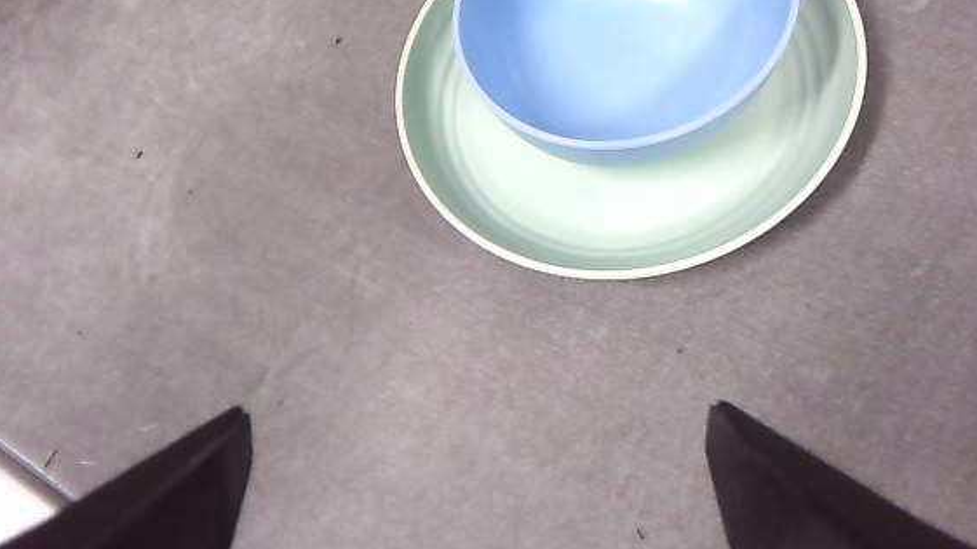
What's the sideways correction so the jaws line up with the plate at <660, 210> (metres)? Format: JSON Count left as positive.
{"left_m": -0.077}

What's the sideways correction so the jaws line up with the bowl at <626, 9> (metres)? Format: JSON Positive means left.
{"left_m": -0.071}

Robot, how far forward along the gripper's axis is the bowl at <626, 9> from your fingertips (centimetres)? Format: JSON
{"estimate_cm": 28.9}

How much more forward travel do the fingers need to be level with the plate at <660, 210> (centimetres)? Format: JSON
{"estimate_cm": 21.0}

